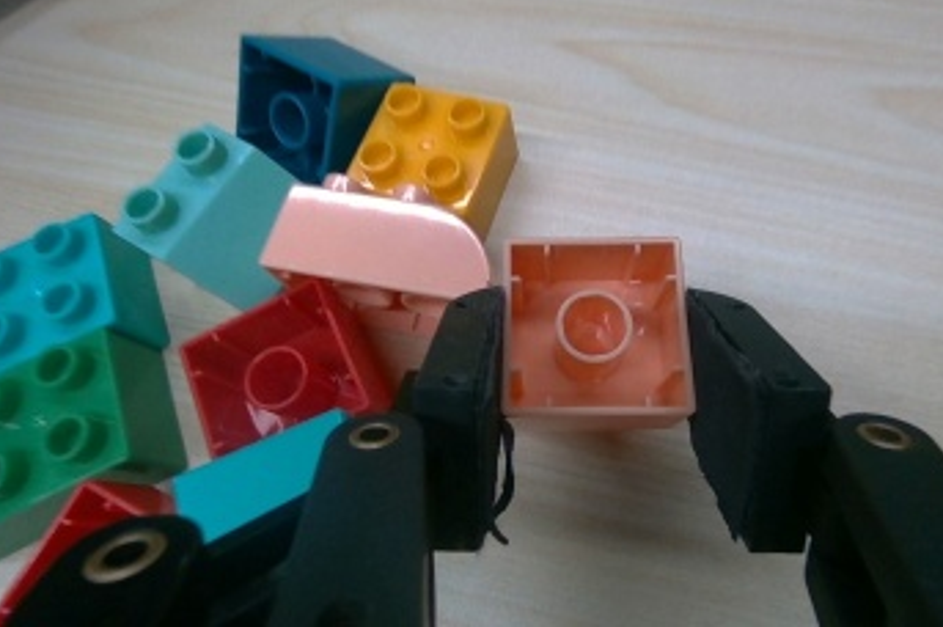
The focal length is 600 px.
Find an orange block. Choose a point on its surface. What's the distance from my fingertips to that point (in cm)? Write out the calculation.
Where the fingertips would meet: pixel (590, 331), depth: about 11.2 cm
Orange block: pixel (435, 147), depth: about 13.9 cm
Forward = object depth - fingertip depth = 13.9 - 11.2 = 2.7 cm
Right of the fingertips: about -3.4 cm
Down from the fingertips: about -4.1 cm
Total distance = sqrt(forward^2 + right^2 + down^2) = sqrt(2.7^2 + (-3.4)^2 + (-4.1)^2) = 6.0 cm
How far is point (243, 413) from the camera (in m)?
0.124
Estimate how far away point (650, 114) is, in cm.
16.2
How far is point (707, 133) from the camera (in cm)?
15.8
